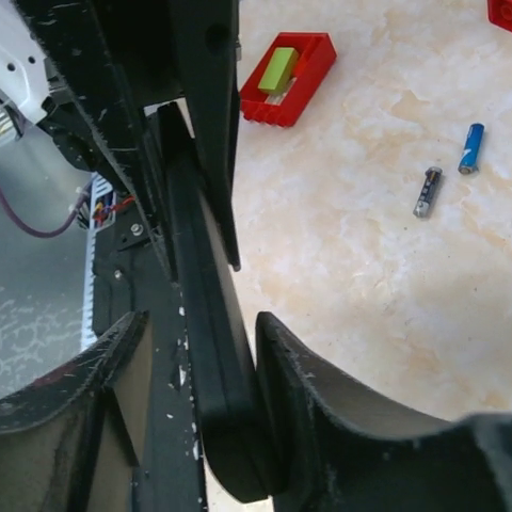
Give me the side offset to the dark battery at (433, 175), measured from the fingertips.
That's 7.0 inches right.
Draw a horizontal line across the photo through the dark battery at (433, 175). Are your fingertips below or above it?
The fingertips appear below the dark battery at (433, 175) in the photo.
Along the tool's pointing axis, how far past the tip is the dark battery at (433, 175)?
8.0 inches forward.
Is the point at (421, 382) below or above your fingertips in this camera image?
In the camera image, the point at (421, 382) is below the fingertips.
